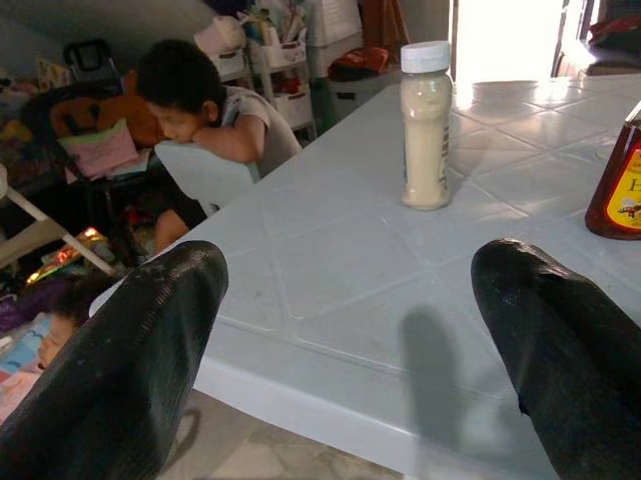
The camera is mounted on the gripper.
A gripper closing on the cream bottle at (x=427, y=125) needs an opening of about 3.5 centimeters.
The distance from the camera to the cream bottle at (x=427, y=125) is 32.3 centimeters.
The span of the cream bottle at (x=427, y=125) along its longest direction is 13.5 centimeters.
